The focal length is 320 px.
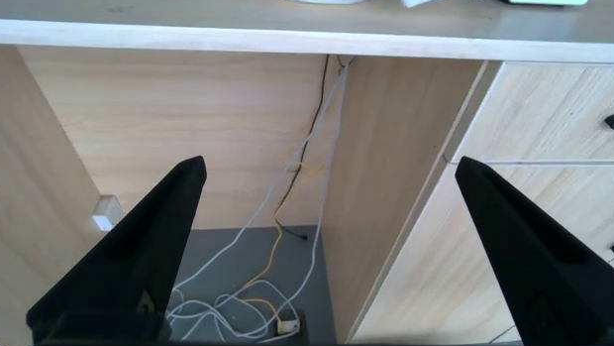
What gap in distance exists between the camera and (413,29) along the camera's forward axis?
0.980 ft

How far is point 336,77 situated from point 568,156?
500mm

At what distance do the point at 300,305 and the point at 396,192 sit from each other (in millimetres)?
681

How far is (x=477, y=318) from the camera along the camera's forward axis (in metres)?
0.769

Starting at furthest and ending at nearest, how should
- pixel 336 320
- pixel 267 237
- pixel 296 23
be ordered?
pixel 267 237 > pixel 336 320 > pixel 296 23

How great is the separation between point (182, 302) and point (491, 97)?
3.409ft

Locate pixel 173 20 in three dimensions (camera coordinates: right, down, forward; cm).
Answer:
(-11.1, -12.6, 27.3)

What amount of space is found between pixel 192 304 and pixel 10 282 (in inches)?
18.64

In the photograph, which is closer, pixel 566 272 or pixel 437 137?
pixel 566 272

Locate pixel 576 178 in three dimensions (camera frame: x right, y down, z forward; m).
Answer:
(0.392, 0.009, 0.477)

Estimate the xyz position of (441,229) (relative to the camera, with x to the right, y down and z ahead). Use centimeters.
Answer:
(19.9, 8.6, 49.1)

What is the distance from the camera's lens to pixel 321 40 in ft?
0.947

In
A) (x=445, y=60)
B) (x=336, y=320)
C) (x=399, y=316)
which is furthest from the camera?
(x=336, y=320)

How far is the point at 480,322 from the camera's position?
0.789m

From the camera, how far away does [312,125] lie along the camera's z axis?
905mm

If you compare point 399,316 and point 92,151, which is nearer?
point 399,316

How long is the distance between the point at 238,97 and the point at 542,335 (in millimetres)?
817

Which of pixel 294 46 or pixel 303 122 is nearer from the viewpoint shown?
pixel 294 46

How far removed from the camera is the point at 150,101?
2.699 feet

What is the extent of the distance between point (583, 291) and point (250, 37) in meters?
0.274

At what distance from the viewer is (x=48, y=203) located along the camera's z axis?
2.598 ft

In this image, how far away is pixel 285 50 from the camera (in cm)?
29.3

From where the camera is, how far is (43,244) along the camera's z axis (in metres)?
0.777
